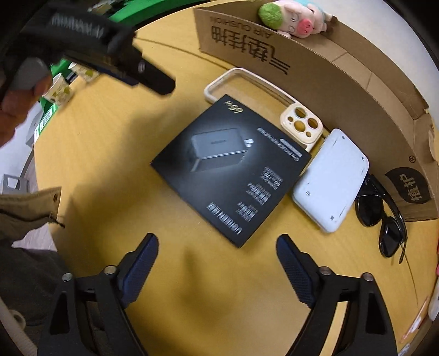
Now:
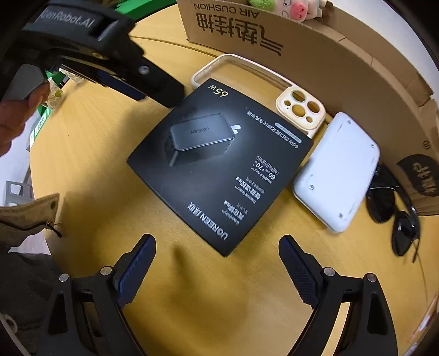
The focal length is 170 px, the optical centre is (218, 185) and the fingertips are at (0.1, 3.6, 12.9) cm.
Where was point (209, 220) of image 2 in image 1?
[225, 217]
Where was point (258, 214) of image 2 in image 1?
[264, 214]
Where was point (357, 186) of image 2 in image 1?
[348, 193]
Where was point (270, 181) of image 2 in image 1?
[275, 188]
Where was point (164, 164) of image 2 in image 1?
[187, 169]
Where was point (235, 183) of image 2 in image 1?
[247, 188]
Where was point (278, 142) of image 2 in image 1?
[282, 155]
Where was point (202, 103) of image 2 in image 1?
[219, 117]
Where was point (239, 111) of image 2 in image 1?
[250, 126]
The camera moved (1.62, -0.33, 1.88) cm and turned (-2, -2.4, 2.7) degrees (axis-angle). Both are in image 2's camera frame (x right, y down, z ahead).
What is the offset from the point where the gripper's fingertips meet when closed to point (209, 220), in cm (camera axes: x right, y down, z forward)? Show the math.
Match in image 1: (225, 217)
Lens distortion: small
Corrected for the turn = (225, 217) rotated by (2, 2.4, -2.7) degrees = (233, 210)
Parallax in x = 233 - 209 = 24 px
Pixels from centre = 233 - 218 = 15 px
Depth = (focal length * move right - pixels from centre * move ahead) / parallax = (170 * 1.62 - 15 * 1.88) / 24 = (275.4 - 28.2) / 24 = 247.2 / 24 = 10.3 cm
Right of the camera = (x - centre x) * depth / focal length = (209 - 218) * 10.3 / 170 = -0.5 cm
Down from the camera = (y - centre y) * depth / focal length = (220 - 185) * 10.3 / 170 = 2.1 cm
From the fingertips = (right, down, depth) - fingertips = (-0.5, 2.1, 10.3) - (0.1, 3.6, 12.9) = (-0.6, -1.5, -2.6) cm
Between the fingers? no
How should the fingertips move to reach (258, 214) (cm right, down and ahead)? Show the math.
Match in image 1: (264, 214)
Lens distortion: small
Corrected for the turn = (264, 214) rotated by (2, 2.4, -2.7) degrees = (273, 206)
Parallax in x = 273 - 258 = 15 px
Pixels from centre = 273 - 218 = 55 px
Depth = (focal length * move right - pixels from centre * move ahead) / parallax = (170 * 1.62 - 55 * 1.88) / 15 = (275.4 - 103.4) / 15 = 172 / 15 = 11.5 cm
Right of the camera = (x - centre x) * depth / focal length = (258 - 218) * 11.5 / 170 = 2.7 cm
Down from the camera = (y - centre y) * depth / focal length = (214 - 185) * 11.5 / 170 = 2.0 cm
From the fingertips = (right, down, depth) - fingertips = (2.7, 2.0, 11.5) - (0.1, 3.6, 12.9) = (2.6, -1.6, -1.4) cm
Between the fingers? no
